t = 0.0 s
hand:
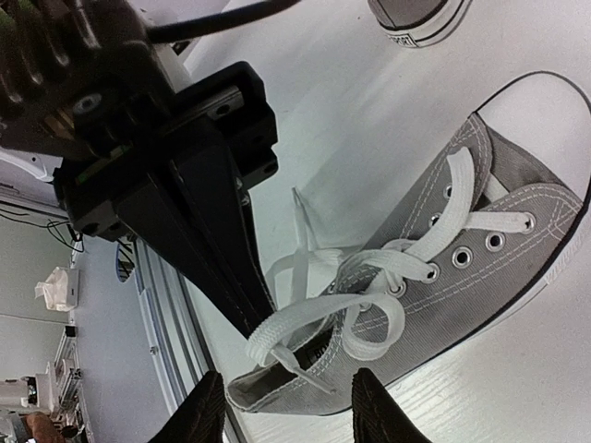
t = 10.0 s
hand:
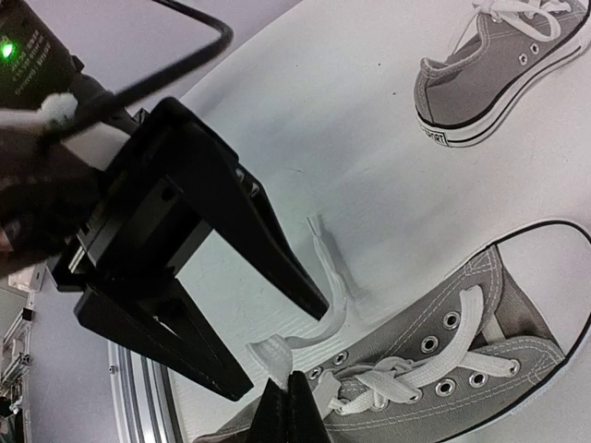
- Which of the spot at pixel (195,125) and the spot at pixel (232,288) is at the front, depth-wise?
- The spot at pixel (195,125).
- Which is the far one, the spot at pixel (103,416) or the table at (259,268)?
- The spot at pixel (103,416).
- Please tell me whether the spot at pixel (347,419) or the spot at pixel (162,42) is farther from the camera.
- The spot at pixel (162,42).
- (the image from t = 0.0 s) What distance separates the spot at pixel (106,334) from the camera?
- 19.0 inches.
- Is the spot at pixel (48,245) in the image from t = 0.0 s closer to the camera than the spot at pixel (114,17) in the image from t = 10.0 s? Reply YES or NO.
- NO.
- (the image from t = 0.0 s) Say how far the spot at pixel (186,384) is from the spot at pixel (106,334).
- 11.5 inches.
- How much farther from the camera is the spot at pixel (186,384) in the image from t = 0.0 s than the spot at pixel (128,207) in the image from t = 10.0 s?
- 7.1 inches.
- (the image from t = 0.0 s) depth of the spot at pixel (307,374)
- 5.8 inches.
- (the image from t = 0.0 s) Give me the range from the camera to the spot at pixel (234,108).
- 5.0 inches.
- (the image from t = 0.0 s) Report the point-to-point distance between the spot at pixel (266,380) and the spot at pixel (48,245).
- 72.3 inches.
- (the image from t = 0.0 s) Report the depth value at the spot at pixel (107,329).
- 19.0 inches.
